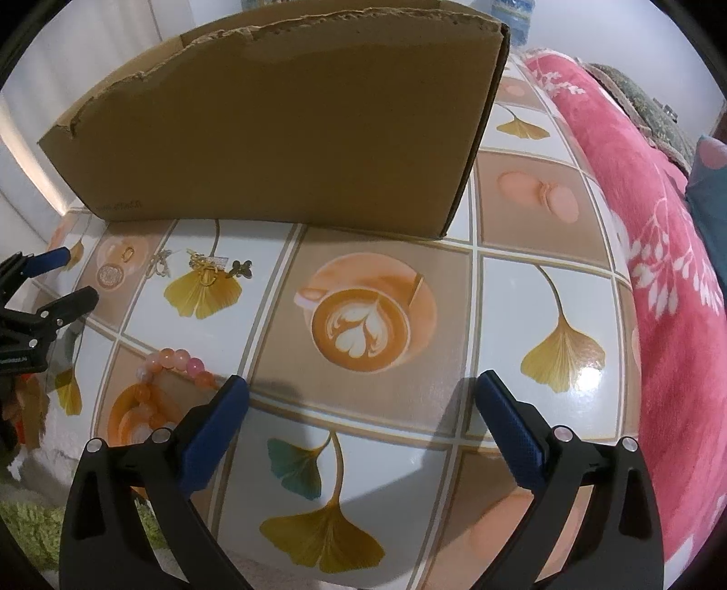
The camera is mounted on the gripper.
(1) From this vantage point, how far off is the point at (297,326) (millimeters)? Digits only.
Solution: 126
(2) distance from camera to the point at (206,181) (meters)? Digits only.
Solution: 0.123
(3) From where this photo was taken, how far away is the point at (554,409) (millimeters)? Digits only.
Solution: 101
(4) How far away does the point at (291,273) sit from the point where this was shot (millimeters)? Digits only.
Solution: 138
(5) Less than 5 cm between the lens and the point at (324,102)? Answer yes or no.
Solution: no
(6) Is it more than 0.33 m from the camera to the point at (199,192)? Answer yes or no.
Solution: no
